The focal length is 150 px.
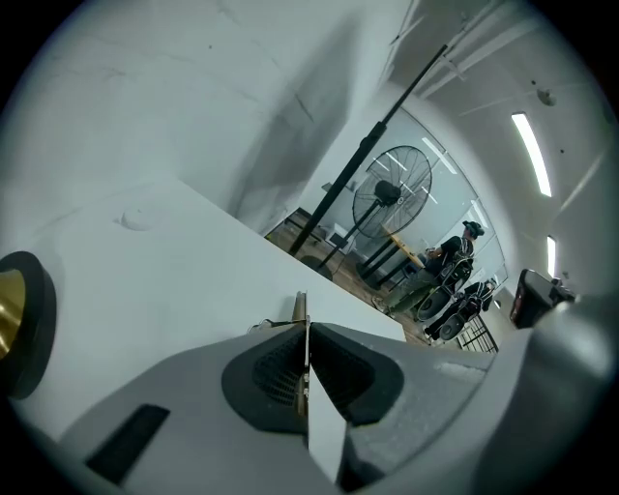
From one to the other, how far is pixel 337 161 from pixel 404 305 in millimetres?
2232

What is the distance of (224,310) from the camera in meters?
0.130

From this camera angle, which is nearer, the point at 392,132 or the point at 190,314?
the point at 190,314

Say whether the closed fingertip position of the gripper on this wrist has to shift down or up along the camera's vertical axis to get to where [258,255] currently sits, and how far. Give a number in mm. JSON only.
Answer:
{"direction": "up", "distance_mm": 44}

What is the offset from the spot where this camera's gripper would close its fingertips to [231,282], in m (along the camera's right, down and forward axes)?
(-0.099, -0.014, 0.045)

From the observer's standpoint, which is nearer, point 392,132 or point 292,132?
point 292,132

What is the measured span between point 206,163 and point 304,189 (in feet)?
5.380

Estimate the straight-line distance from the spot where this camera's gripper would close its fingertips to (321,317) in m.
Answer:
0.089

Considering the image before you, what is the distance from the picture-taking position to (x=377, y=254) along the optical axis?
2313 millimetres

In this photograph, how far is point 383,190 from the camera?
41.27 inches

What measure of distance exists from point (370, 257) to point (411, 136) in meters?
2.072

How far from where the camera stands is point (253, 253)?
0.670ft

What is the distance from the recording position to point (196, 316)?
0.110m

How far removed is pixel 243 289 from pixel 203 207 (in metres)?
0.160

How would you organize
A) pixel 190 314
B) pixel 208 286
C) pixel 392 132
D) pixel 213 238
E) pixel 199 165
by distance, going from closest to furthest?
pixel 190 314, pixel 208 286, pixel 213 238, pixel 199 165, pixel 392 132

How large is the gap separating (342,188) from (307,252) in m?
1.299

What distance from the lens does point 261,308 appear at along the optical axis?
153mm

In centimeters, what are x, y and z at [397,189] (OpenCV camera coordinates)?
(67.5, -45.5, 97.7)

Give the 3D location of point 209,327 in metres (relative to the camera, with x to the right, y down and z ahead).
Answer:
(-0.094, 0.073, 0.111)

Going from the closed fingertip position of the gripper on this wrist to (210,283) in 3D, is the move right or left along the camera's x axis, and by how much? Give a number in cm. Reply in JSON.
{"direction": "left", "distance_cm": 11.7}

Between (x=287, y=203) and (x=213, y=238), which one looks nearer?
(x=213, y=238)

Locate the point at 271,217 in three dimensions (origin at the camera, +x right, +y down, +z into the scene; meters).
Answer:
(-0.321, -0.266, 1.171)

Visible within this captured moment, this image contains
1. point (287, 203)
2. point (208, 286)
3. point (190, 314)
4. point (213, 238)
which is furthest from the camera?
point (287, 203)

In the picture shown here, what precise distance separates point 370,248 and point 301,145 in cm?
226.0

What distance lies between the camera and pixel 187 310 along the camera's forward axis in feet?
0.355

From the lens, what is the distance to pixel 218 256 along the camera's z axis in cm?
16.7

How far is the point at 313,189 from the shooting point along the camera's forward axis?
2169 millimetres
